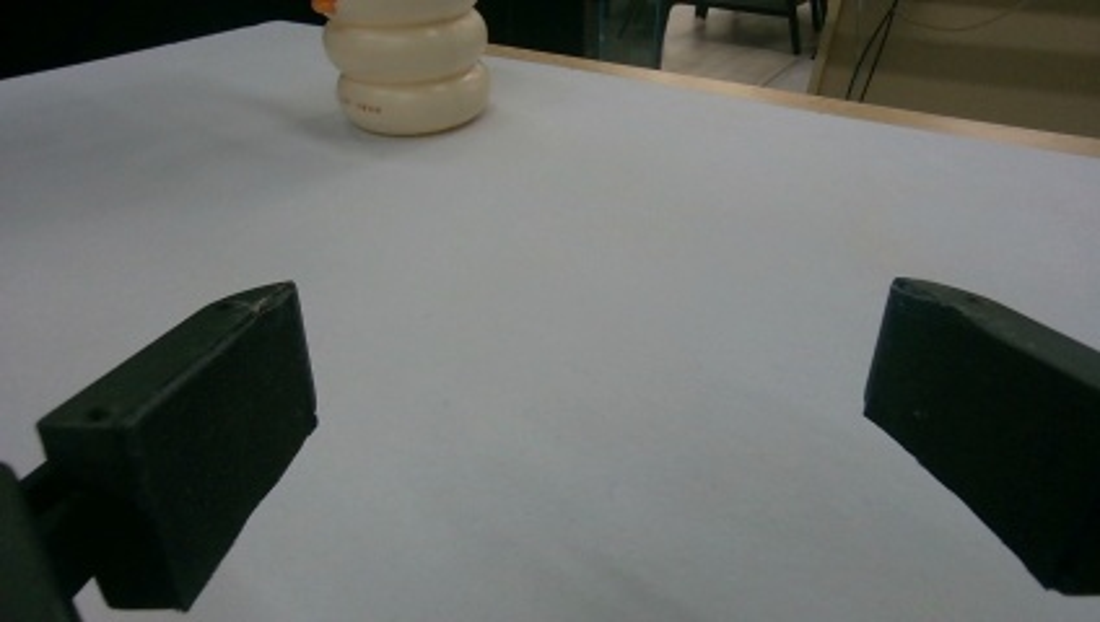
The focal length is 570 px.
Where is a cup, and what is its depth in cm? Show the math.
Location: (408, 66)
Edge pixels: (335, 68), (486, 68)
Size in the image = 486 − 335 = 151 px
Real size ≈ 9.3 cm
Depth = focal length × real size / size in the image = 570 × 9.3 / 151 = 35.1 cm
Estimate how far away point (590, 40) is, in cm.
158.2
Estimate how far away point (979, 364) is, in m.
0.07
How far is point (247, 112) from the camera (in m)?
0.41
